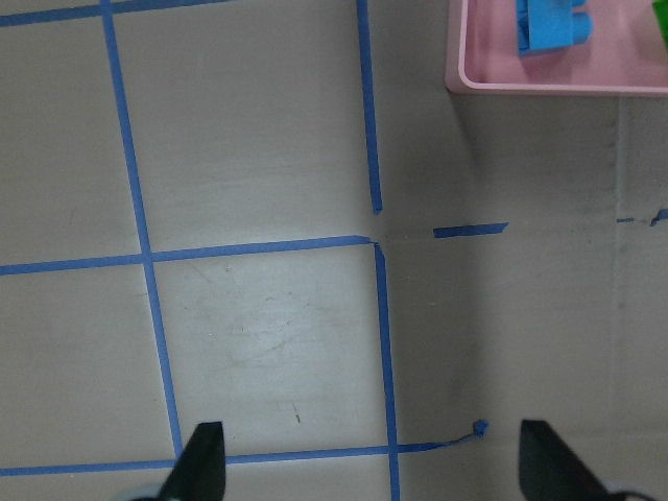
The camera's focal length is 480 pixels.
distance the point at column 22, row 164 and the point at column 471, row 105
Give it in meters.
about 0.453 meters
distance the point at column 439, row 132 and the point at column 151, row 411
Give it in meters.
about 0.432 meters
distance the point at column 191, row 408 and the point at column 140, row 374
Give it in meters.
about 0.068 meters
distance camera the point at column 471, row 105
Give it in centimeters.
about 46.8 centimeters
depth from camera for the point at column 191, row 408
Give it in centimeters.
about 53.7 centimeters
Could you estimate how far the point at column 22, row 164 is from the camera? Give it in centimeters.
about 48.8 centimeters
